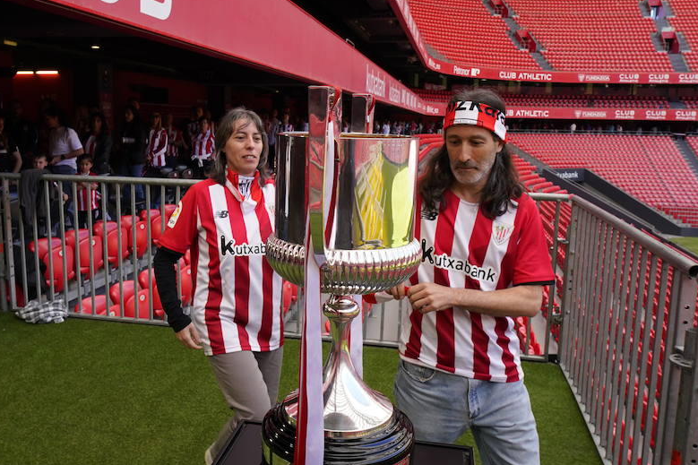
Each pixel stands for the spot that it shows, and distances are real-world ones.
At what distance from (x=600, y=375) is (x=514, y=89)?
29.1 m

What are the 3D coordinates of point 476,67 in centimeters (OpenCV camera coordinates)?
(556, -733, 2724)

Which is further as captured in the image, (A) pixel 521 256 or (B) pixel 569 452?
(B) pixel 569 452

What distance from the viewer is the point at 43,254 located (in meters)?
4.77

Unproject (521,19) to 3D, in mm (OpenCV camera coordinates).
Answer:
(8651, -10866, 31312)

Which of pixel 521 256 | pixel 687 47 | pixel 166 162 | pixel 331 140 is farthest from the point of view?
pixel 687 47

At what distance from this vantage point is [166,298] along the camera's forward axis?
217cm

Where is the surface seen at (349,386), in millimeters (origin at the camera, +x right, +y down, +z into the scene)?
(-3, 278, 1120)

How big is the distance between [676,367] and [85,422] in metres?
2.70

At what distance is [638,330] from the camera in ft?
8.90

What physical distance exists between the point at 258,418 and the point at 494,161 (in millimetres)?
1142

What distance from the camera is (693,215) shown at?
2076 centimetres

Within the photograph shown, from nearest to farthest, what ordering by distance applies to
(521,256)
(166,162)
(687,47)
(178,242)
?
(521,256), (178,242), (166,162), (687,47)

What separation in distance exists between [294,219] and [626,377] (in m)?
2.33

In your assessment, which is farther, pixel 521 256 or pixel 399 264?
pixel 521 256

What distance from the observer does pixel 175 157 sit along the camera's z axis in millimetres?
12045

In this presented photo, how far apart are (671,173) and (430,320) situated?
80.9 ft

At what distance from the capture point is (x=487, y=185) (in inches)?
68.5

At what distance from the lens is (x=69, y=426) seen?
3057 millimetres

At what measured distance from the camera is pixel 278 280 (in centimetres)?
224

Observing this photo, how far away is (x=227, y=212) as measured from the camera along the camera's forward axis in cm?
220

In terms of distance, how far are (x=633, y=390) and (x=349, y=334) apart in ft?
6.63

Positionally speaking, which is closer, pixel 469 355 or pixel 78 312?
pixel 469 355
